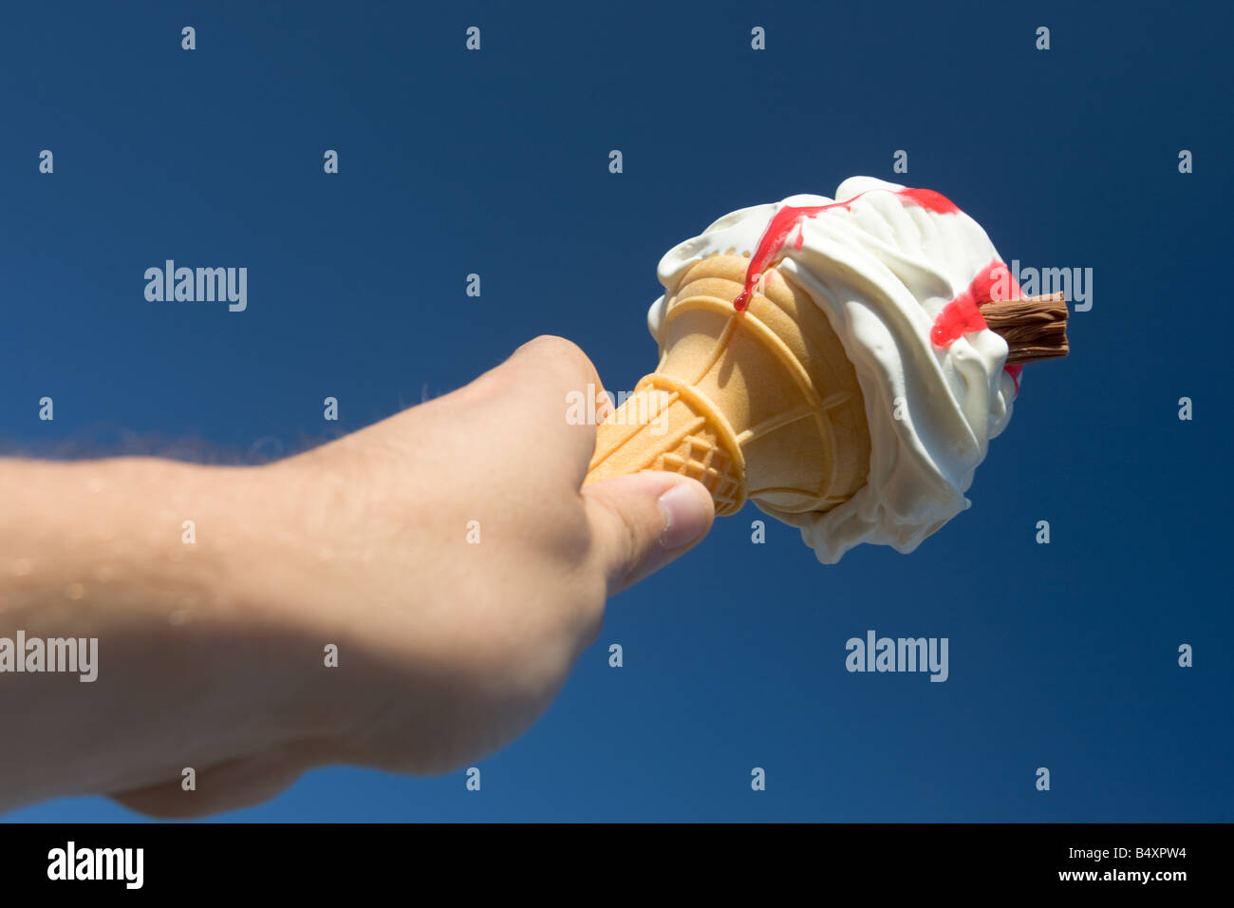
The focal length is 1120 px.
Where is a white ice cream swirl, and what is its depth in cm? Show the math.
Pixel: (885, 351)
Endpoints: (840, 184), (941, 525)
Apparent size = √((941 − 840)² + (525 − 184)²) = 356 px
Real size ≈ 7.4 cm
Depth = focal length × real size ÷ apparent size = 1120 × 7.4 ÷ 356 = 23.3 cm
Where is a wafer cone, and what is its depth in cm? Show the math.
Pixel: (744, 399)
Endpoints: (661, 362), (868, 454)
Apparent size = √((868 − 661)² + (454 − 362)²) = 227 px
Real size ≈ 4.6 cm
Depth = focal length × real size ÷ apparent size = 1120 × 4.6 ÷ 227 = 22.7 cm
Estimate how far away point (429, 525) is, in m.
0.121
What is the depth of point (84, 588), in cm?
10.1
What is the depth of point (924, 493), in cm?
23.5
